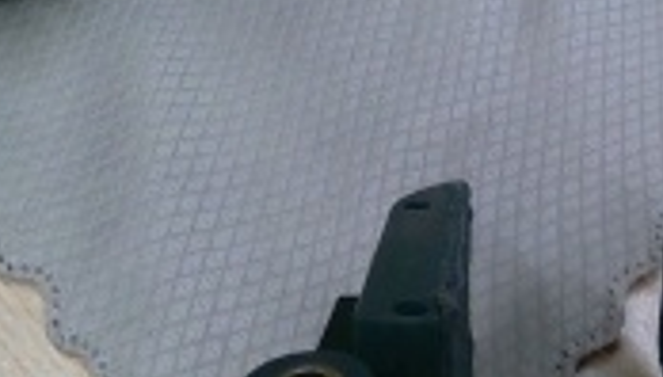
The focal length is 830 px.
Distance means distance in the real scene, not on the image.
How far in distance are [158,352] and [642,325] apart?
6.8cm

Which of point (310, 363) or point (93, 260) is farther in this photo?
point (93, 260)

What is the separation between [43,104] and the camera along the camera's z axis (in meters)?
0.147

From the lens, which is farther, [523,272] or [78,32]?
[78,32]

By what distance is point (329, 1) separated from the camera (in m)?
0.152

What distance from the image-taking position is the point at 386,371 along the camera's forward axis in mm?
73

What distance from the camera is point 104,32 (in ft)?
0.505

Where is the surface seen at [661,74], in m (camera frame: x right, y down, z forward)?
(0.055, -0.020, 0.133)

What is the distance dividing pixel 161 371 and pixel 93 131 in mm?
44

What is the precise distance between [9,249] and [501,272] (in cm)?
7.2

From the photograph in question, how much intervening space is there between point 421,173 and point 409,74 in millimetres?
20

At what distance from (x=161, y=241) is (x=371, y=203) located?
31mm

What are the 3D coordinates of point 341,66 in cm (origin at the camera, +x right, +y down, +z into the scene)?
(0.2, -2.0, 14.3)

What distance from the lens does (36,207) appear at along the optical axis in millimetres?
137

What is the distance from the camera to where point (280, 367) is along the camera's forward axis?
72 mm

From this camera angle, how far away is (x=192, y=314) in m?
0.123

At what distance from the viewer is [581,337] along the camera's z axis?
0.112 m

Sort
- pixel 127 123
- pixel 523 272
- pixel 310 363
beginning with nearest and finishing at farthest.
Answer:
pixel 310 363, pixel 523 272, pixel 127 123

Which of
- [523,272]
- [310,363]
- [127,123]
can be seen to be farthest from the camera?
[127,123]

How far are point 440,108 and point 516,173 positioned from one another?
1.8 cm

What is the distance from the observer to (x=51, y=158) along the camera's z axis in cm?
14.1

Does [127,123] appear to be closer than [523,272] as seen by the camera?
No

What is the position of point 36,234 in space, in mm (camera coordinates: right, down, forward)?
(-43, 7, 134)
